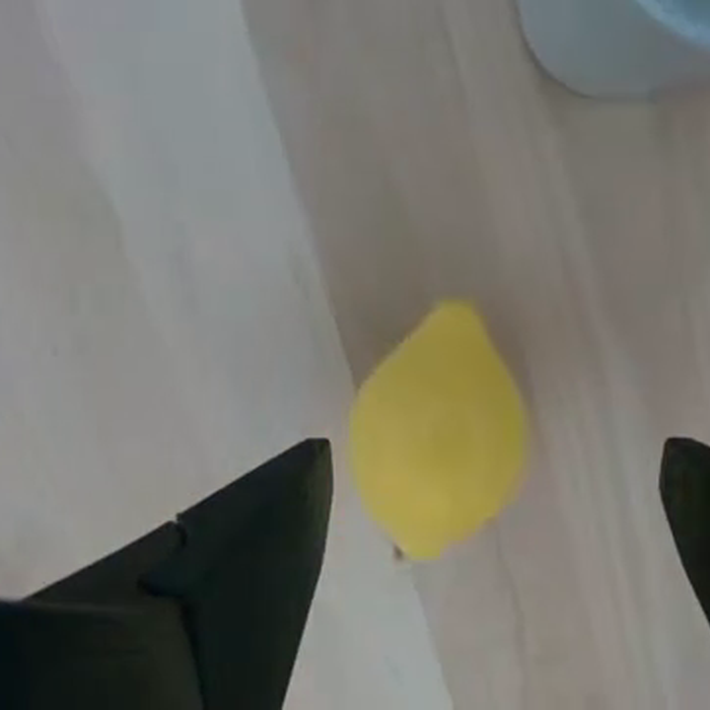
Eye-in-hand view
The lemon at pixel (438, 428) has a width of 4 centimeters.
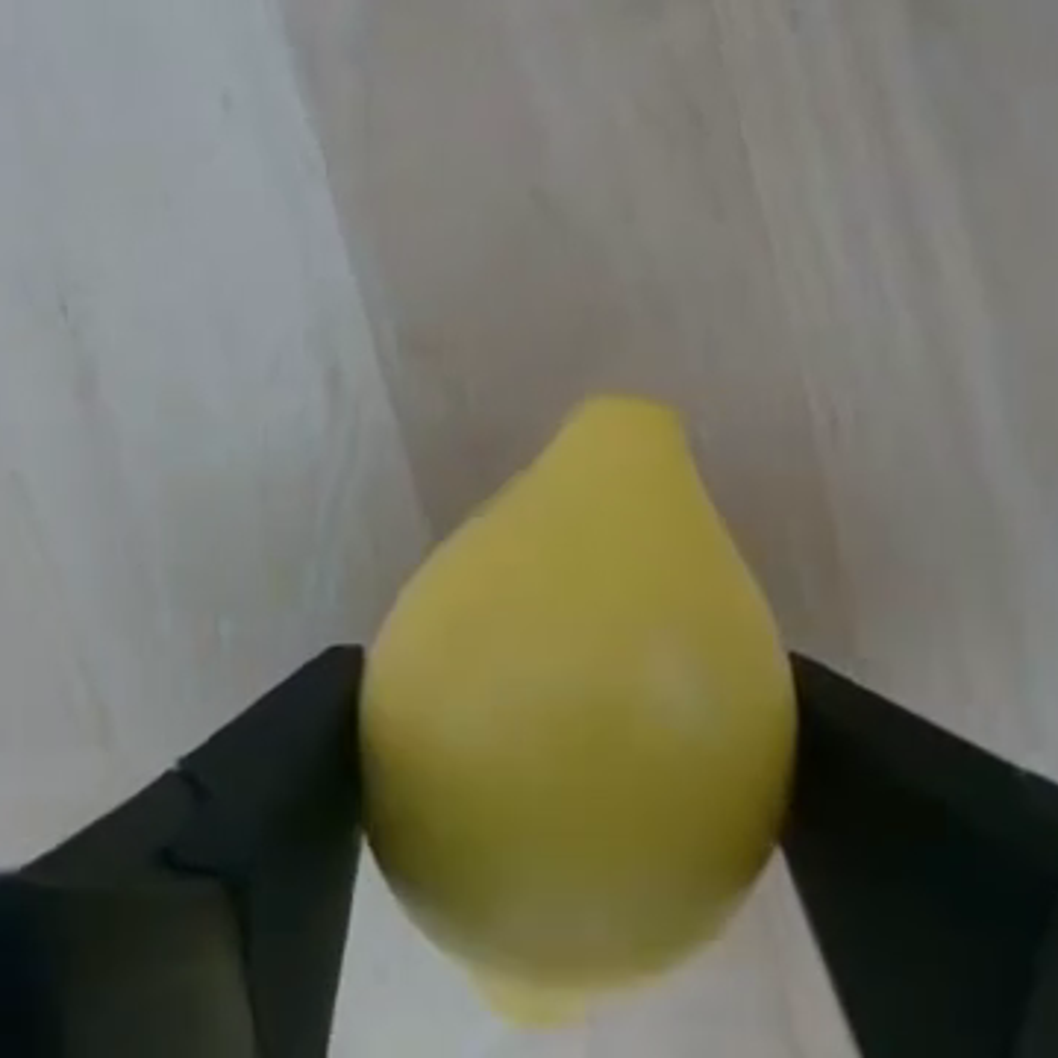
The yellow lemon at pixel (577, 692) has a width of 4 centimeters.
